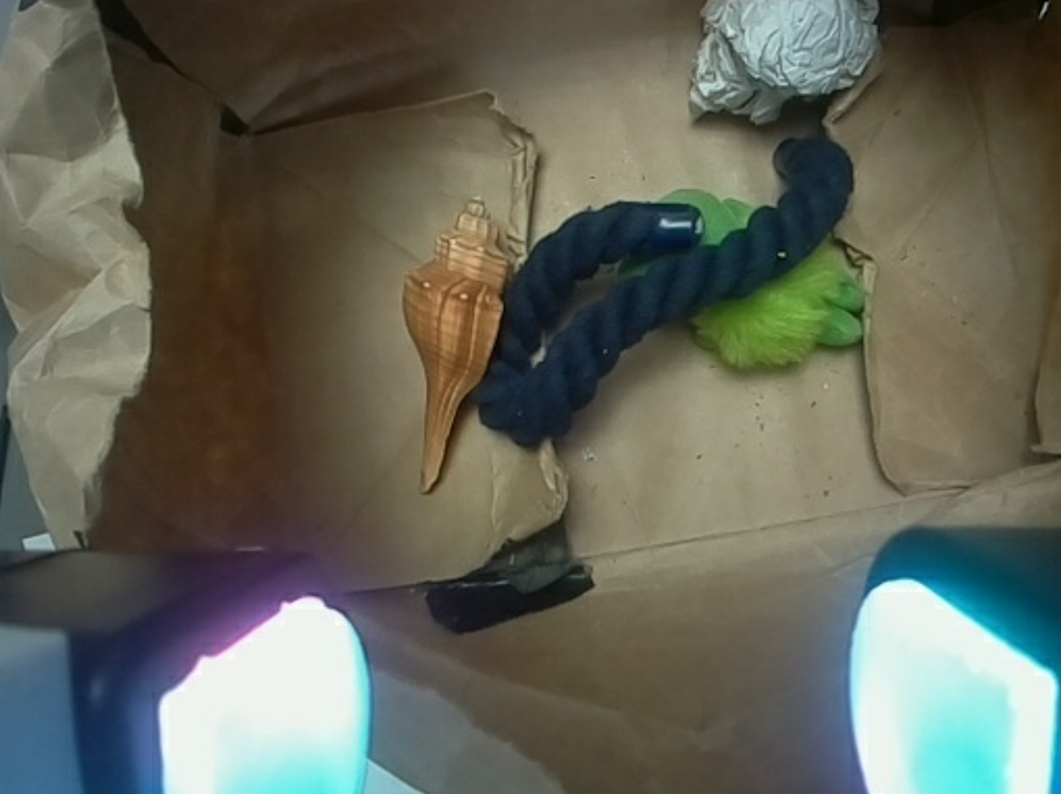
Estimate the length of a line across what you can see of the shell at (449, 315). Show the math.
Real size ≈ 8.6 cm
Opposite edges: (420, 469), (471, 200)
Size in pixels = √((471 - 420)² + (469 - 200)²) = 274 px
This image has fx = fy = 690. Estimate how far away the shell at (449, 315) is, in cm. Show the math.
Depth = focal length · real size / size in pixels = 690 · 8.6 / 274 = 21.7 cm
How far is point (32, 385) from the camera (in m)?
0.108
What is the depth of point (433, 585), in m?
0.216
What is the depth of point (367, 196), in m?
0.230
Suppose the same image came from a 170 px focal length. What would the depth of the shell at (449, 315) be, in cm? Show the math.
Depth = focal length · real size / size in pixels = 170 · 8.6 / 274 = 5.3 cm
